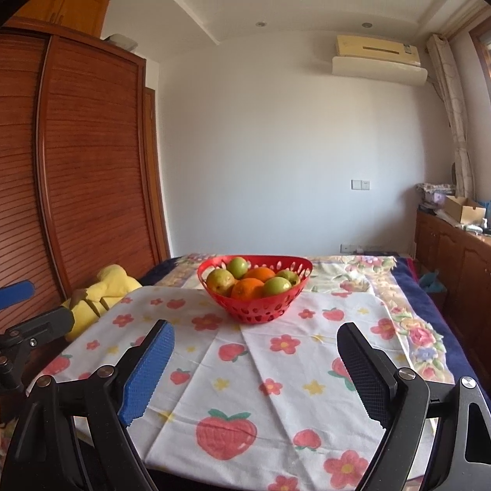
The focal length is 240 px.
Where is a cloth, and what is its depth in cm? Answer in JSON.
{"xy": [250, 406], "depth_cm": 28.9}
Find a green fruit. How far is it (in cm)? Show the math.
Position in the image: (276, 285)
Edges: (263, 290), (288, 280)
Span in pixels = sqrt((288 - 263)**2 + (290 - 280)**2) = 27 px
Physical span ~ 4.9 cm
Depth = focal length * physical span / span in pixels = 240 * 4.9 / 27 = 43.6 cm
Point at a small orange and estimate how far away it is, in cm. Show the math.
Position in the image: (247, 289)
Edges: (232, 289), (262, 289)
Span in pixels = 262 - 232 = 30 px
Physical span ~ 5.7 cm
Depth = focal length * physical span / span in pixels = 240 * 5.7 / 30 = 45.6 cm
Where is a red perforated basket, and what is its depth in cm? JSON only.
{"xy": [263, 310], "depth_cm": 42.9}
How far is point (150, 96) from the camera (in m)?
1.825
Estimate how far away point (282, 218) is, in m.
2.191
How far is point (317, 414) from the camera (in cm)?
26.6
